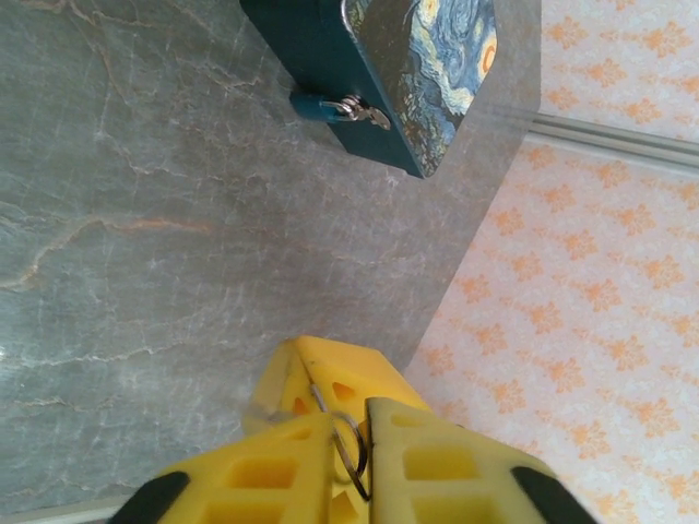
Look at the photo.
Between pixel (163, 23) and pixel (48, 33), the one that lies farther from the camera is pixel (163, 23).
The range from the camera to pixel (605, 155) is 760mm.
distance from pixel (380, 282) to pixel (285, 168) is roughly 237mm
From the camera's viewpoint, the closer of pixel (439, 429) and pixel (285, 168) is pixel (439, 429).
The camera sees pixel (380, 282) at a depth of 512mm.
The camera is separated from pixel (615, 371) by 644mm.
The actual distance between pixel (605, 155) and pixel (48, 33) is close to 836mm.
